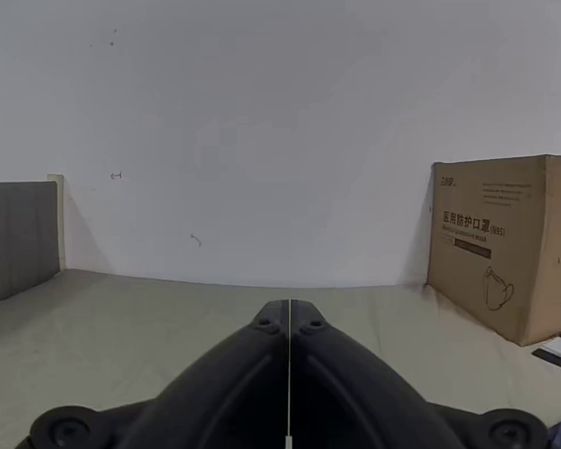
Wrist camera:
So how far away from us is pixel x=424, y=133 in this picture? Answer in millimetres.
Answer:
1161 millimetres from the camera.
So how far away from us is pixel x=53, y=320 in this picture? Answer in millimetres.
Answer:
722 millimetres from the camera.
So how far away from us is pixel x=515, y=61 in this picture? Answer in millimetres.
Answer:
1114 millimetres from the camera.
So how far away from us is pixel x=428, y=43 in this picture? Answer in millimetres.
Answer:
1100 millimetres from the camera.
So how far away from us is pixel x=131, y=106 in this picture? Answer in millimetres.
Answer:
1106 millimetres from the camera.
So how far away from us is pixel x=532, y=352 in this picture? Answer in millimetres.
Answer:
606 millimetres from the camera.
